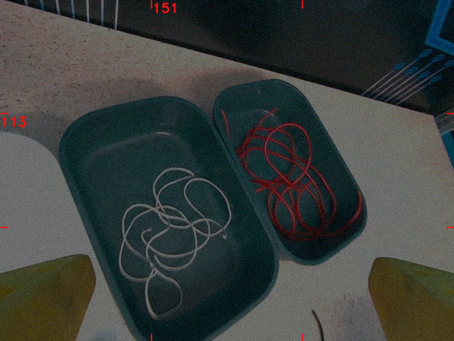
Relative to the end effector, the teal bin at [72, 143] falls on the left.
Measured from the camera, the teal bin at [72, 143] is 26.7 cm away.
